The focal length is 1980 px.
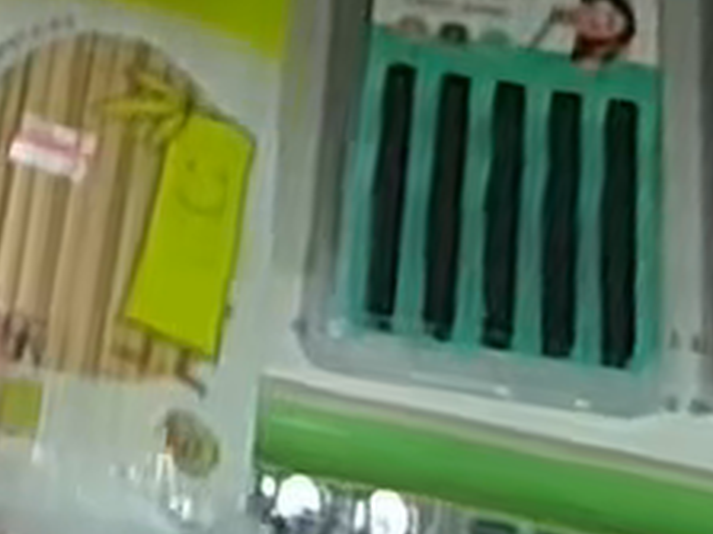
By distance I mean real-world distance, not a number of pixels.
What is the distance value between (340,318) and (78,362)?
0.398 ft

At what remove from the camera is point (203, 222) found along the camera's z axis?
59.2cm

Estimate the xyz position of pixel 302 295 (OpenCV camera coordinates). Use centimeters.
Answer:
(-1.9, 1.0, 67.7)

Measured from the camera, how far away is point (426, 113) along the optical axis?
0.686m

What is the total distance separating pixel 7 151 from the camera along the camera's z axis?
22.93 inches

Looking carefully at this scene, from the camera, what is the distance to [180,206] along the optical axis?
591 millimetres

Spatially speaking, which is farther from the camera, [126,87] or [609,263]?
[609,263]

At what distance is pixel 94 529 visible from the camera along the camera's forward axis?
1.776ft

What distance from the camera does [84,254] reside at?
57.4 centimetres

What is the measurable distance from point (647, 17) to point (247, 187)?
0.185 metres

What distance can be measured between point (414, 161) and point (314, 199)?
38 millimetres

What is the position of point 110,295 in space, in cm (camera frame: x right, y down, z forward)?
(-7.1, 0.9, 57.0)

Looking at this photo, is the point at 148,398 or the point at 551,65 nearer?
the point at 148,398

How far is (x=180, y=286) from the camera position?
1.903 ft

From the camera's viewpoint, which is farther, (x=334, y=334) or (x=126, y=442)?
(x=334, y=334)

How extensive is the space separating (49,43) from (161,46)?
0.035m

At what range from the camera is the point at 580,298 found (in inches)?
26.07

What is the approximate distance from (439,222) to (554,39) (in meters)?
0.085

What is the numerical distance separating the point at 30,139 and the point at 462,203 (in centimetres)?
15.9

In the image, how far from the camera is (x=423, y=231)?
26.19 inches

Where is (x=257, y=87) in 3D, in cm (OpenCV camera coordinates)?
(-3.1, -5.7, 63.0)
